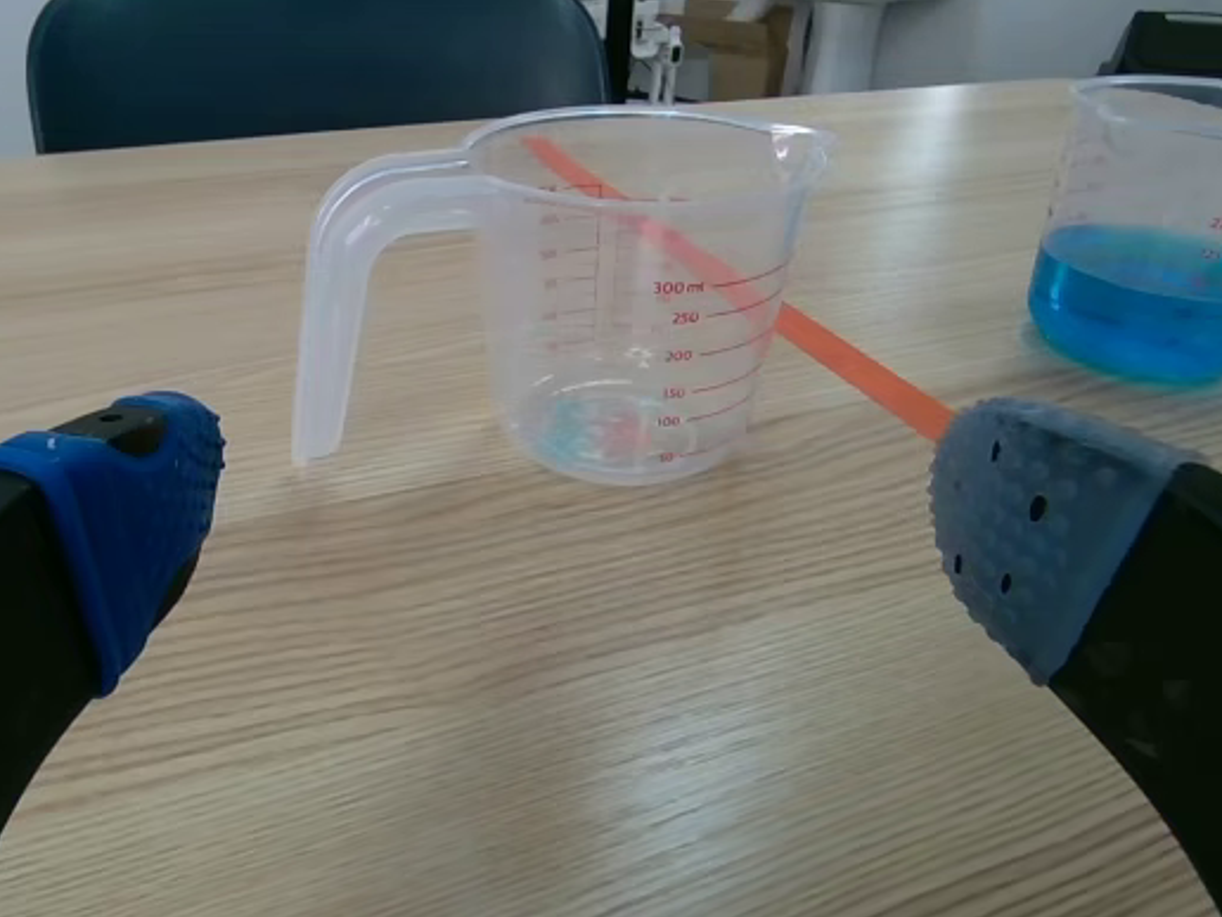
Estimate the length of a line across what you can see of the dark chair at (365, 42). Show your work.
Actual size ~ 42.9 cm
Opposite edges: (28, 69), (592, 24)
Size in pixels = sqrt((592 - 28)**2 + (69 - 24)**2) = 566 px
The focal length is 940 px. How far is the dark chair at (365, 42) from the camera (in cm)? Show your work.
Distance = focal length * actual size / size in pixels = 940 * 42.9 / 566 = 71.2 cm
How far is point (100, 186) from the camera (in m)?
0.506
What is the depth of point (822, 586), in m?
0.234
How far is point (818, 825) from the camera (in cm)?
17.7
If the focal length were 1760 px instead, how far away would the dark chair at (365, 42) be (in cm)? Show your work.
Distance = focal length * actual size / size in pixels = 1760 * 42.9 / 566 = 133.4 cm
